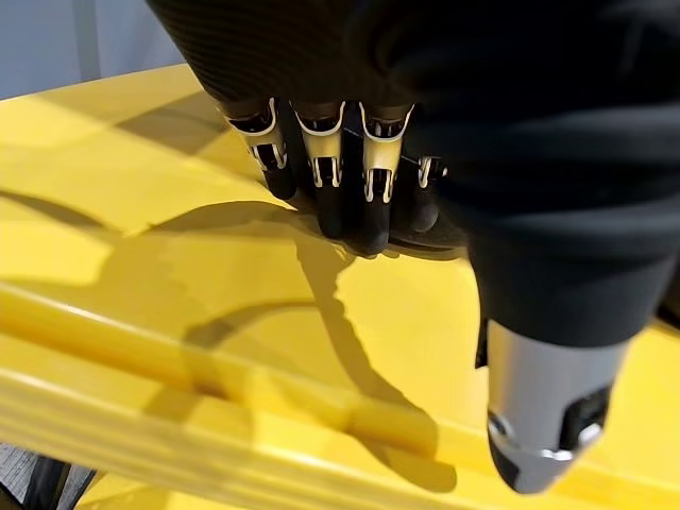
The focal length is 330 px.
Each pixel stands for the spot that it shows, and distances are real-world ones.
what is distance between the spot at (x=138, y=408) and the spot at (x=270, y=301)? That's roughly 47 millimeters.
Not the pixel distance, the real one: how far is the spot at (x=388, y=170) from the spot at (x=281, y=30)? Approximately 74 millimeters.
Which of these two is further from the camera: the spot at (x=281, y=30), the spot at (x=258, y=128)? The spot at (x=258, y=128) is the farther one.
